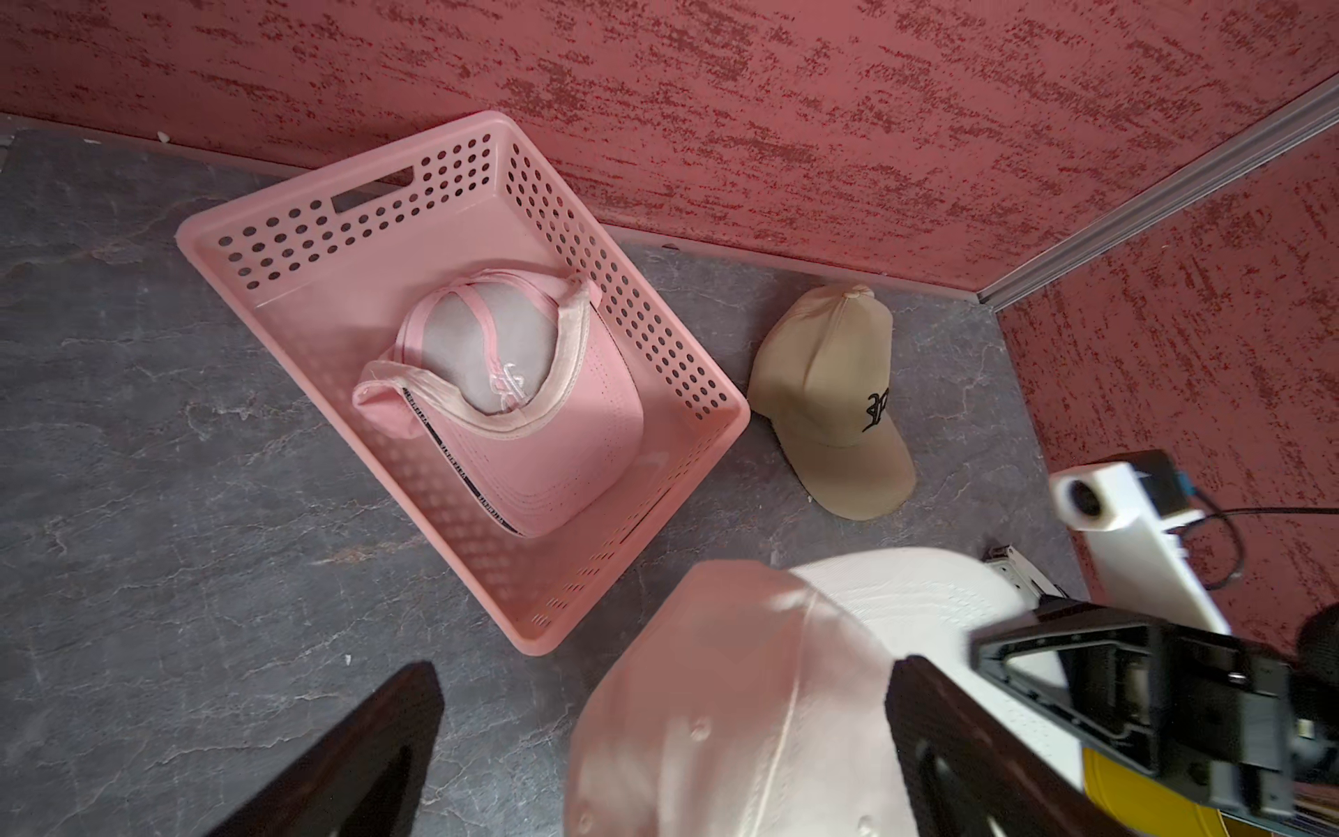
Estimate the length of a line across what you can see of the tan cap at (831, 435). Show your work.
Actual size ~ 23.4 cm
Endpoints: (810, 290), (844, 518)
Apparent size = sqrt((844 - 810)**2 + (518 - 290)**2) = 231 px
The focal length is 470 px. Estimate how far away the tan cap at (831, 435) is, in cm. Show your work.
Distance = focal length * actual size / apparent size = 470 * 23.4 / 231 = 47.6 cm
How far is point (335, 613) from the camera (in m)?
0.325
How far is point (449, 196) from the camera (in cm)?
43.0
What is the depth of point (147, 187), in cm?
35.9
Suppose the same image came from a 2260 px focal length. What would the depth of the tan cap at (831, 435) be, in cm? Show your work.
Distance = focal length * actual size / apparent size = 2260 * 23.4 / 231 = 228.9 cm
